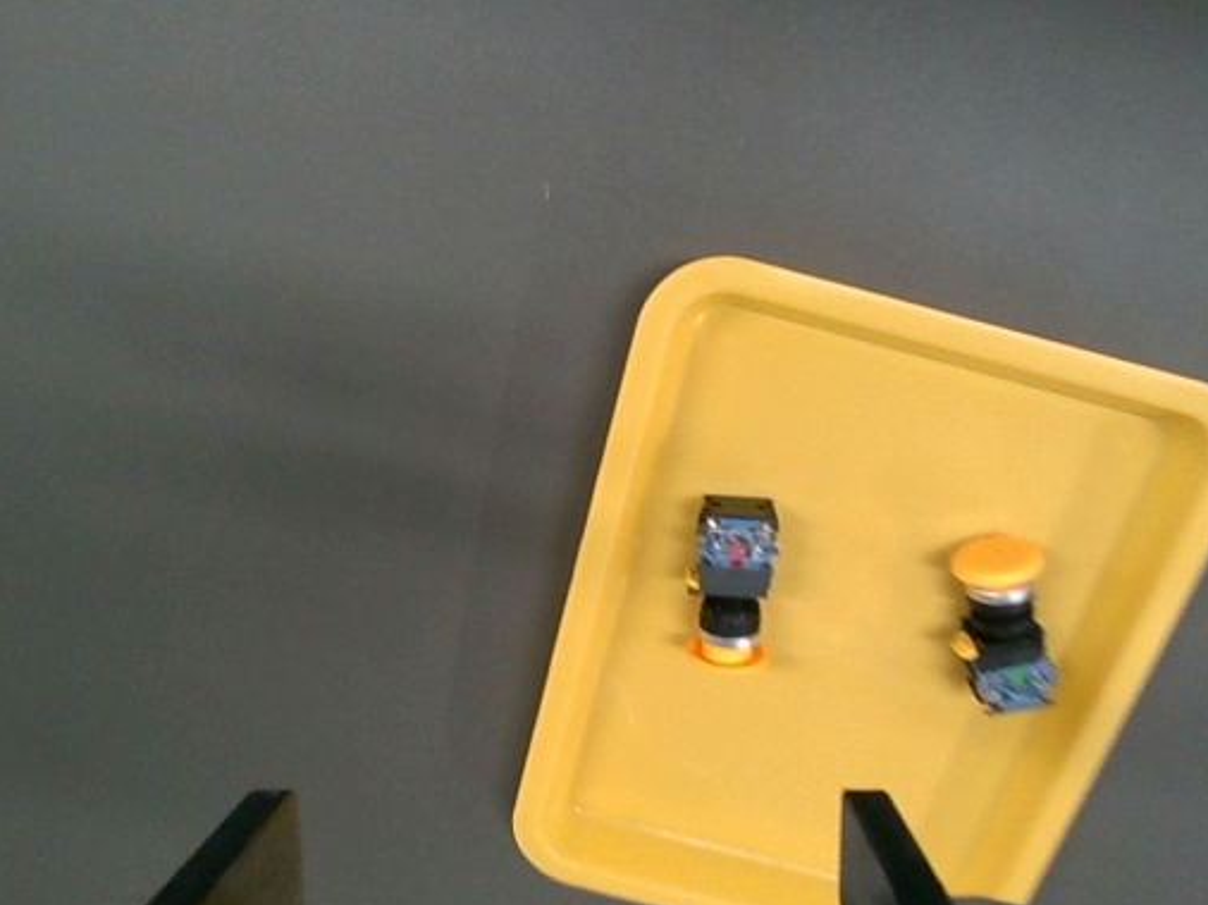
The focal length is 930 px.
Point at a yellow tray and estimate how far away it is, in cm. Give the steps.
Position in the image: (906, 428)
Edge pixels: (580, 551), (1137, 697)
Size in pixels = √((1137 - 580)² + (697 - 551)²) = 576 px
Actual size ≈ 26.5 cm
Depth = focal length × actual size / size in pixels = 930 × 26.5 / 576 = 42.8 cm
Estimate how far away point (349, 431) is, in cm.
44.5
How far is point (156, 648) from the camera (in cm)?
49.6
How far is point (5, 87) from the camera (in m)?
0.405
